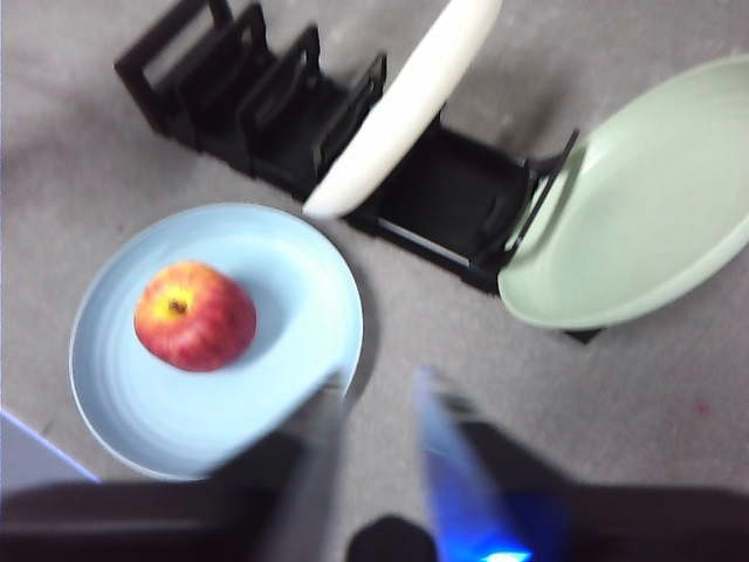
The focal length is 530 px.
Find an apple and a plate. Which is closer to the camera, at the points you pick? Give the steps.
Apple: pixel (194, 316), depth ≈ 32.2 cm
Plate: pixel (293, 303), depth ≈ 39.3 cm
Compare the depths: 32.2 < 39.3
Closer: apple
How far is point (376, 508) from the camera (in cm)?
34.1
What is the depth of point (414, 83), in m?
0.254
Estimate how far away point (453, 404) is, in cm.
10.9
